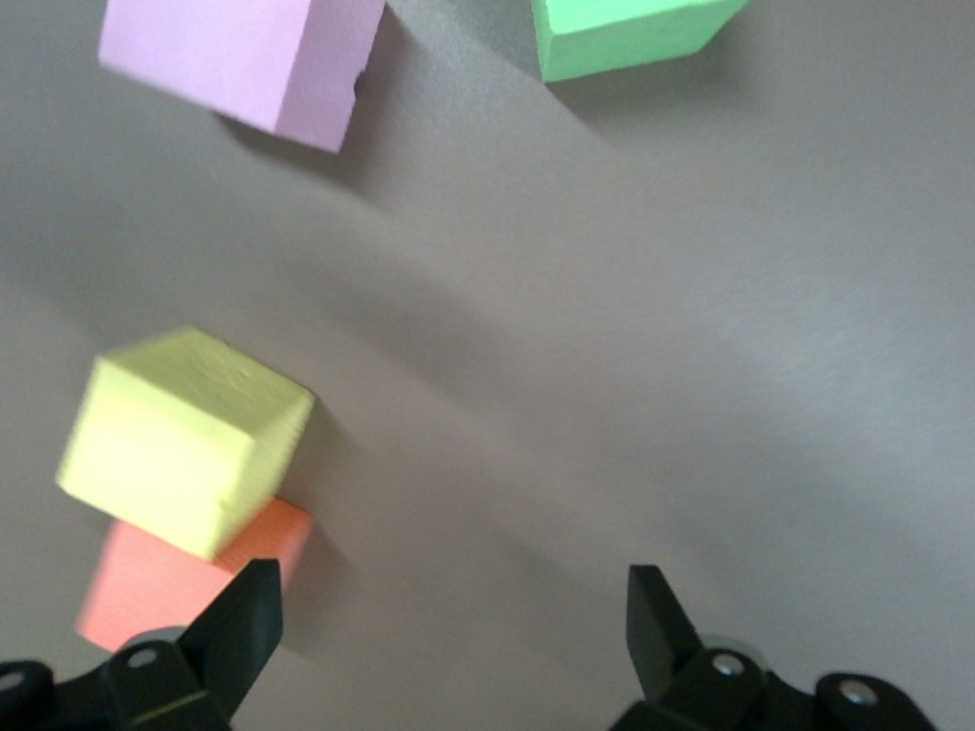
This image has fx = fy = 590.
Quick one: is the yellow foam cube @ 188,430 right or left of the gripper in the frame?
left

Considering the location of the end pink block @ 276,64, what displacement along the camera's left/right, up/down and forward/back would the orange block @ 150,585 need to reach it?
right 71 mm, up 181 mm, back 55 mm

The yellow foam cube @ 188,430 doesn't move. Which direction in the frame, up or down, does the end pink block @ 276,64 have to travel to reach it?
down

